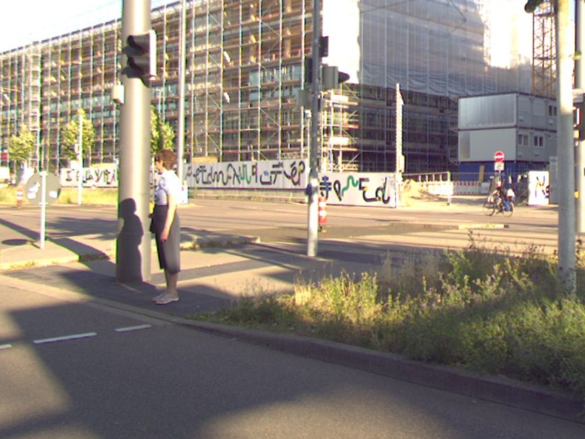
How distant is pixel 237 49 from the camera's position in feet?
238

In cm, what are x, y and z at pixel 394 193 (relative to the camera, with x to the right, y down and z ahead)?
(618, -145, 4396)

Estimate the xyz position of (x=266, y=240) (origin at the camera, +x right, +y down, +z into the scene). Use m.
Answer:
(-0.50, 0.42, 16.17)

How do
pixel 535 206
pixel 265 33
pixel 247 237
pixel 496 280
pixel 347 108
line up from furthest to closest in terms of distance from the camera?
pixel 265 33 → pixel 347 108 → pixel 535 206 → pixel 247 237 → pixel 496 280

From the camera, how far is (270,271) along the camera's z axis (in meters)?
10.7

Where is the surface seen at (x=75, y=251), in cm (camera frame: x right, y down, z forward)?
(-357, 48, 1321)

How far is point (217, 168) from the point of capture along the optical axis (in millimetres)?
62197

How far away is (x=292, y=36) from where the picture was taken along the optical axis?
6601cm

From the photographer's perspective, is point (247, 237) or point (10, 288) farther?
point (247, 237)

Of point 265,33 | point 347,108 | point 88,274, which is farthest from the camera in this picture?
point 265,33

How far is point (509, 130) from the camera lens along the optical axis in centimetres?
5946

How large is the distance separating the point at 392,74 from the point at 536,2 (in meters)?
63.8

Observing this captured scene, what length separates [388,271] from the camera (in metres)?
9.13

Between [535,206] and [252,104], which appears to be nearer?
[535,206]

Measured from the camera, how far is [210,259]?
12.2m

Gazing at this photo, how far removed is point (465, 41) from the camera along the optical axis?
75380 mm

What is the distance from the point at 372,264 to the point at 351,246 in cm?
329

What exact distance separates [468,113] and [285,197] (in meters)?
19.8

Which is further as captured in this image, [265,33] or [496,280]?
[265,33]

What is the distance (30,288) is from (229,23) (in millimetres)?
71466

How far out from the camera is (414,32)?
230 ft

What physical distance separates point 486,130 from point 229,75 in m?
27.5

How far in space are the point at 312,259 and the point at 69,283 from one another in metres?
3.52
